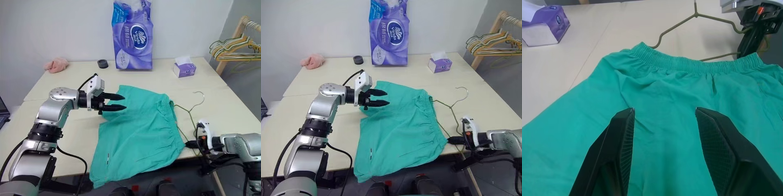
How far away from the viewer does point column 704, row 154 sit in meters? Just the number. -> 0.090
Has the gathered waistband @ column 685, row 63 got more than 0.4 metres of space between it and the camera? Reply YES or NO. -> NO
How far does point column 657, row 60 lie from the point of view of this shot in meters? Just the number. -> 0.313
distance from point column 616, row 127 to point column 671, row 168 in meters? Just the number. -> 0.132
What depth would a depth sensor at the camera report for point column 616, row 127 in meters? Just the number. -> 0.075
